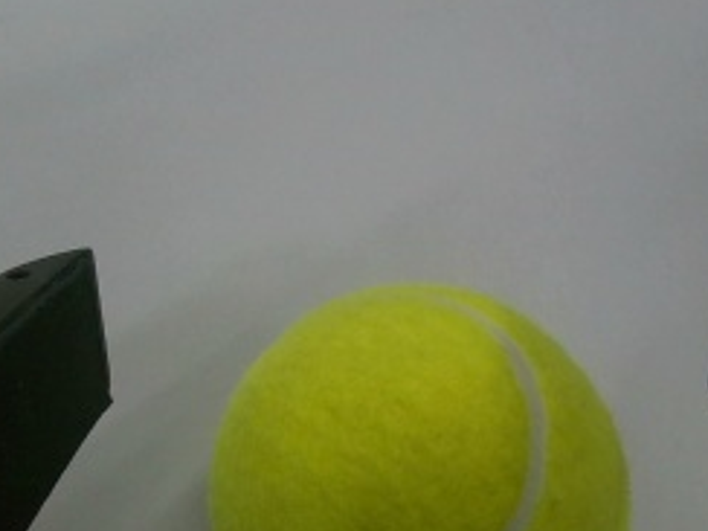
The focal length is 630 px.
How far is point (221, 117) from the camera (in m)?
0.170
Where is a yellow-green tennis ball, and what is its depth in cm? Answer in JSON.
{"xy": [422, 477], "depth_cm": 7.5}
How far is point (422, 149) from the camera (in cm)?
18.2
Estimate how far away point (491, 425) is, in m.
0.078
